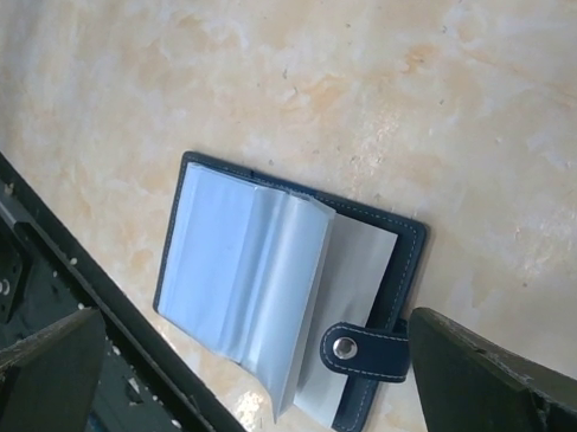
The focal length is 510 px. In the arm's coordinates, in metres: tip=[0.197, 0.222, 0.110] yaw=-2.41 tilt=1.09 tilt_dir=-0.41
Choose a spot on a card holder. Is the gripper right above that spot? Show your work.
Card holder: at (364, 350)
Spot straight below the gripper: (393, 306)
Offset right in the image ~ -0.003 m
Offset up in the image ~ -0.017 m
Image right, in the arm's axes = (cos(yaw), sin(yaw)) = (cos(-2.41), sin(-2.41)) = (-0.744, -0.668)
Image up, in the arm's axes = (-sin(yaw), cos(yaw)) = (0.668, -0.744)
Move = offset right * image right + offset up * image up = -0.003 * (-0.744, -0.668) + (-0.017) * (0.668, -0.744) = (-0.009, 0.015) m
New position = tip + move = (0.197, 0.222) + (-0.009, 0.015) = (0.188, 0.237) m
Length of the move = sqrt((-0.009)**2 + 0.015**2) = 0.017 m
Lined up (within 0.02 m)? 0.017 < 0.02, so yes
